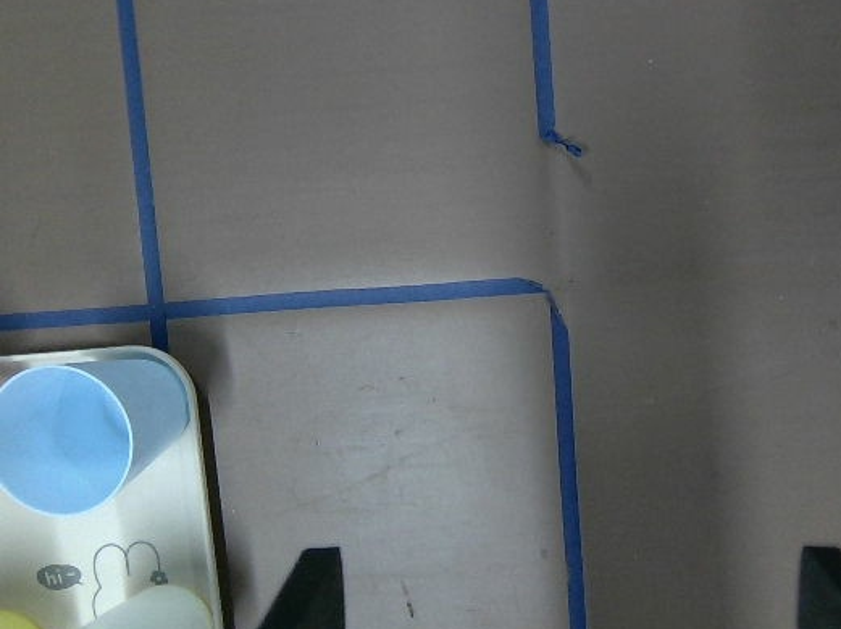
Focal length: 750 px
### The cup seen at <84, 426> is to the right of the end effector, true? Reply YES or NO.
NO

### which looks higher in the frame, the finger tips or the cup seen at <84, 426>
The cup seen at <84, 426> is higher in the frame.

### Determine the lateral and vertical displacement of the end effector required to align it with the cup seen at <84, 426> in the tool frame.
The gripper should go 26.8 cm left and 5.1 cm down.

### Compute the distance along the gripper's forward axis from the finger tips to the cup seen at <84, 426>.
Close to 26.9 cm.

